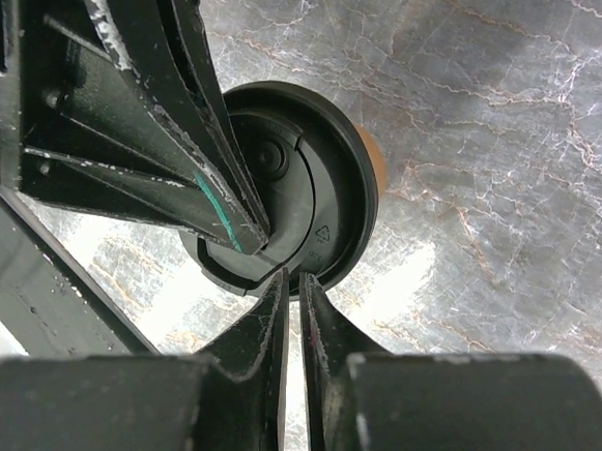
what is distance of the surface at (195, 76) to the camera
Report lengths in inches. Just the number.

4.4

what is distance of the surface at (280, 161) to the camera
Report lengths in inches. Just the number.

5.6

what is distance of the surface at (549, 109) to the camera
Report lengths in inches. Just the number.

7.8

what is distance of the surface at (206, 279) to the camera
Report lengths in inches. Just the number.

12.0

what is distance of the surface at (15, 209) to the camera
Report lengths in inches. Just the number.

14.7

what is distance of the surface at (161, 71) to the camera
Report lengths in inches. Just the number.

3.8

